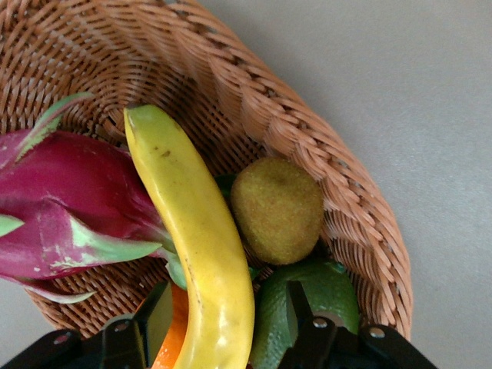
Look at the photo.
If paint floods the photo upward from the bottom, does the yellow banana stay clear of it longer than the green fruit @ column 323, row 297?
yes
If a marble started at the green fruit @ column 323, row 297 and rolled straight toward the right edge of the photo, would it cross the photo's centre line?
no
If a laser pointer held at the yellow banana put its dot on the green fruit @ column 323, row 297, in which direction across the image was it shining, right or left?
right
From the camera's view, can you rule out the yellow banana being to the right of the brown kiwi?
yes
